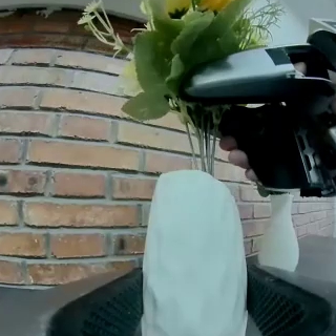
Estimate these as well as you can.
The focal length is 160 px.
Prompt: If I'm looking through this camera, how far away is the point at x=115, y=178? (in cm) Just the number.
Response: 33.3

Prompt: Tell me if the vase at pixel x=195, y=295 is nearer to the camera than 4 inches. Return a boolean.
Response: True

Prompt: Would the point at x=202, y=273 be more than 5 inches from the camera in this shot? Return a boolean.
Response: False

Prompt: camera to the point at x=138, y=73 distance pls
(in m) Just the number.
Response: 0.110

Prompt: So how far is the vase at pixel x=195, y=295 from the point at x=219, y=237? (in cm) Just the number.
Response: 3.3

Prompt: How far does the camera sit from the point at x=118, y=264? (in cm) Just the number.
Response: 29.7

